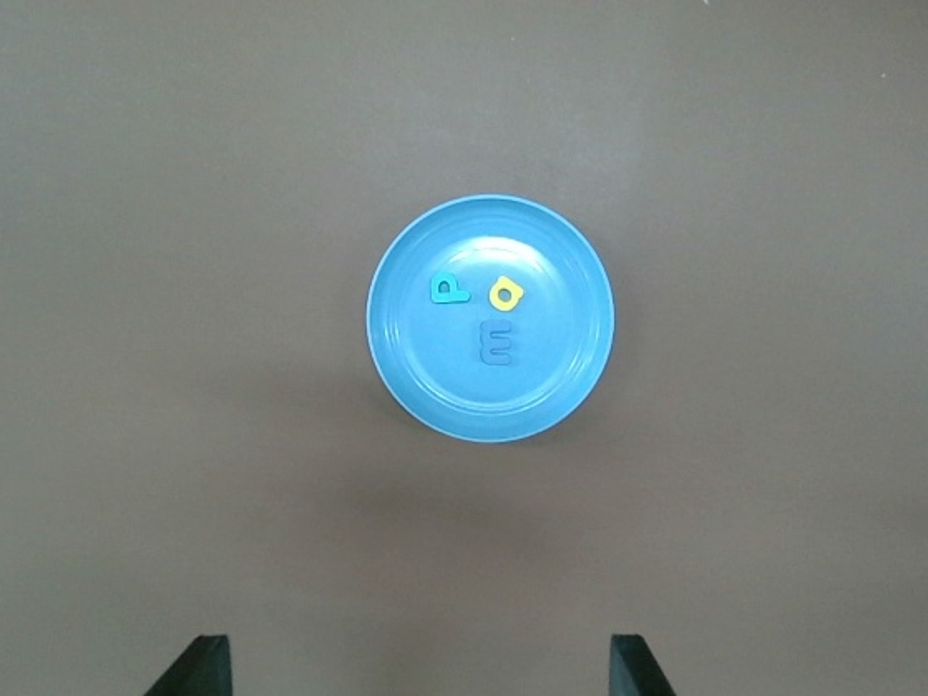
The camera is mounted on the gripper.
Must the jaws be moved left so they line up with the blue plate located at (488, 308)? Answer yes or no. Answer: No
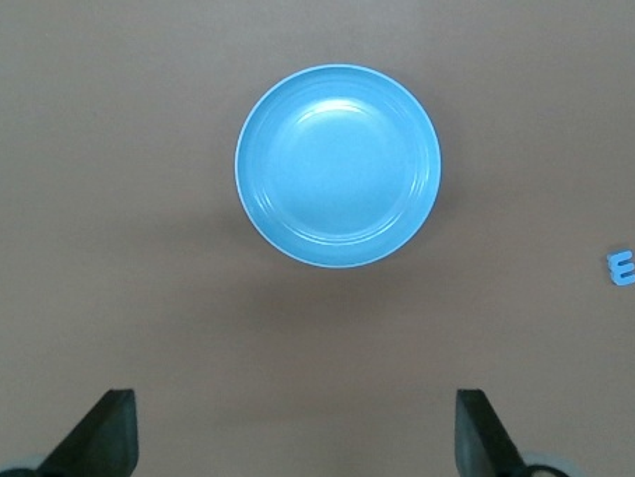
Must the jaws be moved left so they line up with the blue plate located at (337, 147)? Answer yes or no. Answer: No
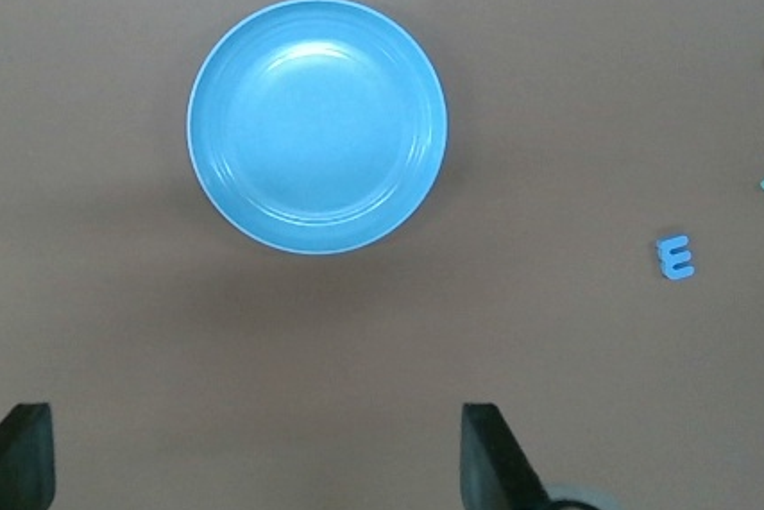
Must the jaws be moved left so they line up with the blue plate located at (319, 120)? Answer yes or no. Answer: No
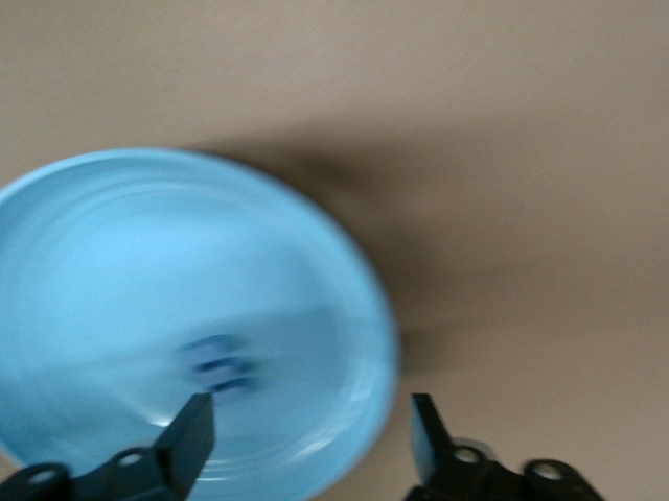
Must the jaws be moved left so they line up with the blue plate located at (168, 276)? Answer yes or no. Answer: Yes
